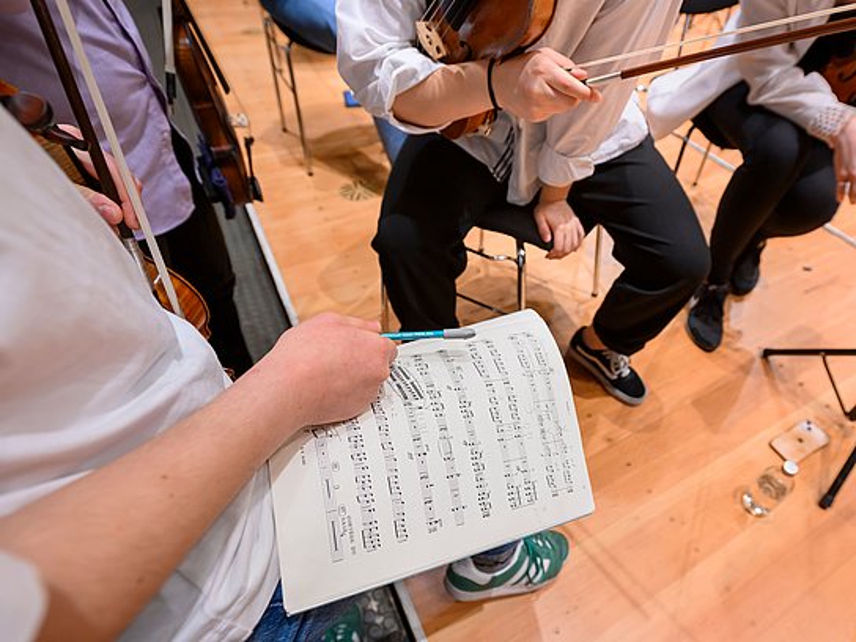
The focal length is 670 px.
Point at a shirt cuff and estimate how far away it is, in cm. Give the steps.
Position in the image: (405, 81)
Edges: (405, 49), (408, 132)
Span in pixels = √((408 - 405)² + (132 - 49)²) = 83 px
Actual span ≈ 11.7 cm
Distance = focal length · actual span / span in pixels = 670 · 11.7 / 83 = 94.4 cm
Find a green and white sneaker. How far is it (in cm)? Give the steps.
Position in the image: (513, 573)
Edges: (447, 590), (567, 549)
Span in pixels = √((567 - 447)² + (590 - 549)²) = 127 px
Actual span ≈ 19.8 cm
Distance = focal length · actual span / span in pixels = 670 · 19.8 / 127 = 104.5 cm
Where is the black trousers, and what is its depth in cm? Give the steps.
Position in the image: (597, 199)
Edges: (380, 221), (707, 252)
Span in pixels = √((707 - 380)² + (252 - 221)²) = 328 px
Actual span ≈ 54.8 cm
Distance = focal length · actual span / span in pixels = 670 · 54.8 / 328 = 111.9 cm
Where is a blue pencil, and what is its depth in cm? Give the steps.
Position in the image: (431, 334)
Edges: (381, 335), (474, 332)
Span in pixels = √((474 - 381)² + (335 - 332)²) = 93 px
Actual span ≈ 10.7 cm
Distance = focal length · actual span / span in pixels = 670 · 10.7 / 93 = 77.1 cm
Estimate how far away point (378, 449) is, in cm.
67.2
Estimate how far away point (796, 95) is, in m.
1.230
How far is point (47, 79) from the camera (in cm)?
88.7
